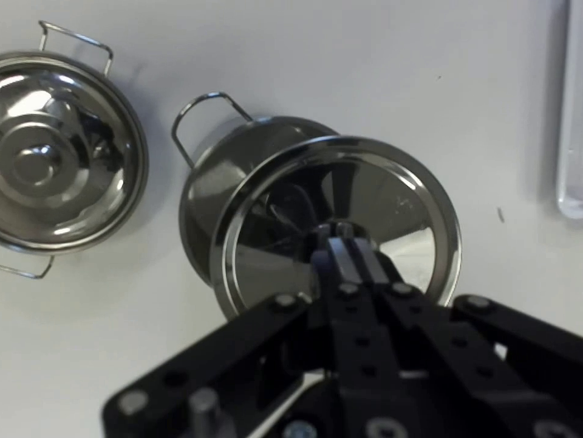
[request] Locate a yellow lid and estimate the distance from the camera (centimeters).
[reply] can't see any yellow lid
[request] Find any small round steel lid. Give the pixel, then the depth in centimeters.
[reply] (325,194), 18.3 cm
